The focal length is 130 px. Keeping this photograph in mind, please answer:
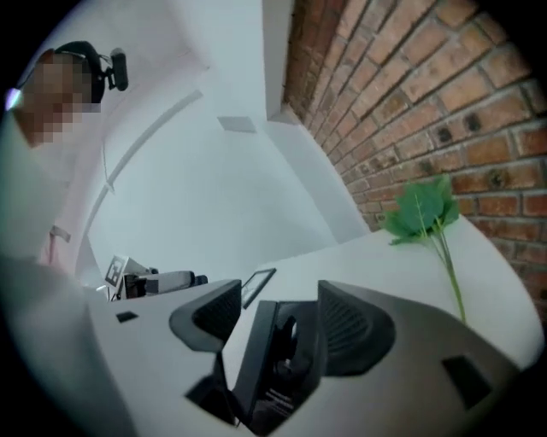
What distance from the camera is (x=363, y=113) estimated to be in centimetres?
29.8

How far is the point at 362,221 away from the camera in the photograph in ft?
2.182

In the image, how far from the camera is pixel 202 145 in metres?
0.774

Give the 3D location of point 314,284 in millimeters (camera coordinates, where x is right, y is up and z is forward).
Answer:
(100, -185, 313)

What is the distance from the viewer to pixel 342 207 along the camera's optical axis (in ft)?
2.205

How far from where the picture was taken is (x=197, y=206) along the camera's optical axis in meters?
0.781

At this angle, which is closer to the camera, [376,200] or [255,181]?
[376,200]

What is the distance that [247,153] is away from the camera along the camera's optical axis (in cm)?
79.1

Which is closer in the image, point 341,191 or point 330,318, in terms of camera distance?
point 330,318

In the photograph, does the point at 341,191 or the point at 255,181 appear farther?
the point at 255,181

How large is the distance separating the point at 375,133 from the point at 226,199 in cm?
82.0

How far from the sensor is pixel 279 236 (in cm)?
80.7

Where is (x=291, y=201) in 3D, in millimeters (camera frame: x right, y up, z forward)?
(90, 93, 805)

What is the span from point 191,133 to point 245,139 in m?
0.440

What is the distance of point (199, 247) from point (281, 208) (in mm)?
616

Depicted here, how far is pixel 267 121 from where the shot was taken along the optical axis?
2.107 feet

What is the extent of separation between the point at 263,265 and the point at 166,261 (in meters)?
0.785

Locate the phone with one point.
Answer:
(279, 358)
